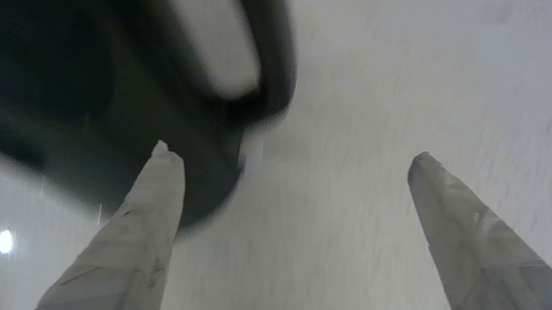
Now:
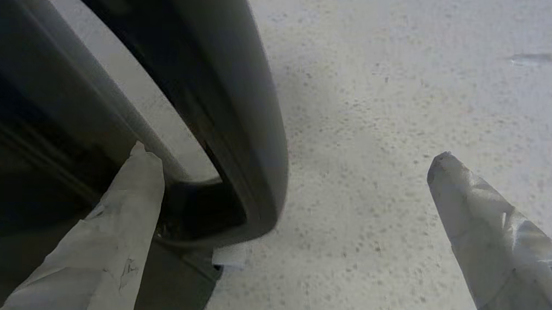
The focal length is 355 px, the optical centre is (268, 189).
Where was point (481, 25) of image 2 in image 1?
out of view
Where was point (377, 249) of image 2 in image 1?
[361, 157]
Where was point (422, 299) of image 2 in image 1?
[391, 191]
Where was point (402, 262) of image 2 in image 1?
[379, 166]
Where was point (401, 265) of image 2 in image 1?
[378, 168]
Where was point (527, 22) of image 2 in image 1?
out of view
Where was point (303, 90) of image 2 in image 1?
[311, 37]
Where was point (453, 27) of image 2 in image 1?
out of view
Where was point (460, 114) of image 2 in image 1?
[436, 57]
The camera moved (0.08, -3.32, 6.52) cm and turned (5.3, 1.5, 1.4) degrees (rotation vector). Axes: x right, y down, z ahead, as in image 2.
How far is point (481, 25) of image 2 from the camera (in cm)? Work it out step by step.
Same point in image 1: out of view, so can't triangulate
Depth ≈ 25.0 cm
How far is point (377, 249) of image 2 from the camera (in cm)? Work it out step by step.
Same point in image 1: (361, 157)
Lens distortion: small
With the camera's turn undone = (361, 157) rotated by (-5.3, -1.5, -1.4) degrees = (350, 188)
Parallax in y = 188 - 249 = -61 px
Pixels from centre = 188 - 189 = -1 px
Depth = (focal length × move down - pixels from centre × move ahead) / parallax = (355 × (-3.32) - (-1) × 6.52) / (-61) = (-1178.6 - (-6.52)) / (-61) = -1172.08 / (-61) = 19.2 cm
